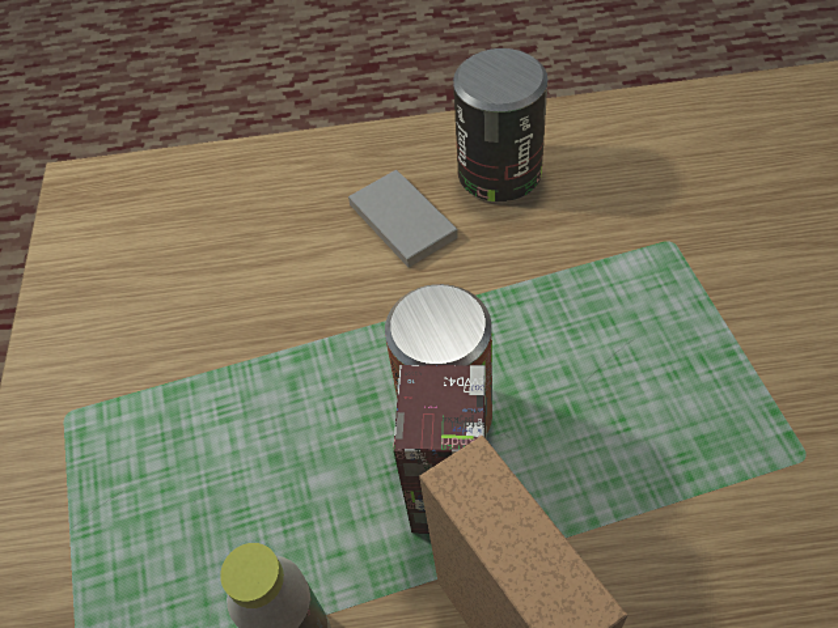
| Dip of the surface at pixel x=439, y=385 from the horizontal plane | 0° |
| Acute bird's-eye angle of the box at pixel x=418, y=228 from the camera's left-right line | 54° |
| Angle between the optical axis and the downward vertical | 35° |
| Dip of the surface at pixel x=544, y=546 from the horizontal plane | 0° |
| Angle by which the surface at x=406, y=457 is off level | 89° |
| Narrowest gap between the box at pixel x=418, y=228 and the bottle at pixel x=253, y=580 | 27.8 centimetres |
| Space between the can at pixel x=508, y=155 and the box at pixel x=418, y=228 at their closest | 3.6 centimetres |
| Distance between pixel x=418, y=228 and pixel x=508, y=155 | 9.5 centimetres |
